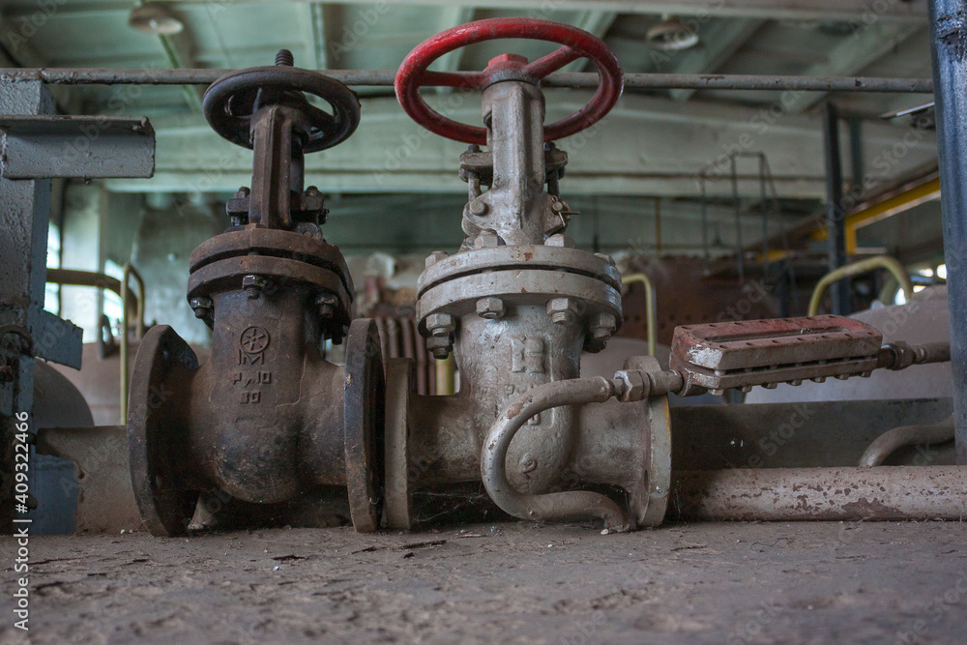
Q: How much does the red handwheel at pixel [500, 71] measure along its longest side?
A: Approximately 24.4 cm.
Q: Q: distance between the thin bent pipe at pixel [548, 500] and the dark metal handwheel at pixel [279, 81]?
A: Approximately 51.0 cm.
Q: Length of the dark metal handwheel at pixel [279, 81] (longest side)?
A: Approximately 16.8 cm.
Q: Report the depth value at the red handwheel at pixel [500, 71].
A: Approximately 119.2 cm.
